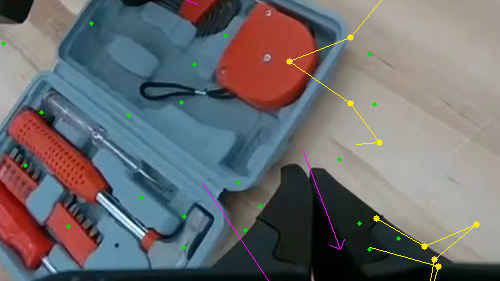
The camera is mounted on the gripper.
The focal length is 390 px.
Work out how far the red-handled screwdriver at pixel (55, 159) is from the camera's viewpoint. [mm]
286 mm.
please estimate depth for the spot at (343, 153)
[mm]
233 mm.
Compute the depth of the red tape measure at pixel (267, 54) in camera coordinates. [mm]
238 mm.
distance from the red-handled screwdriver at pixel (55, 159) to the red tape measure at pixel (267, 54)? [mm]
170 mm.
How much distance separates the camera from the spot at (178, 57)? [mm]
287 mm.
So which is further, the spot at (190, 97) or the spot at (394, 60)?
The spot at (190, 97).
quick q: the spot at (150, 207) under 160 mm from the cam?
Nope.
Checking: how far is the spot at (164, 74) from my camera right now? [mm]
289 mm.
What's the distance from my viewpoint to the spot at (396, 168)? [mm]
219 mm.
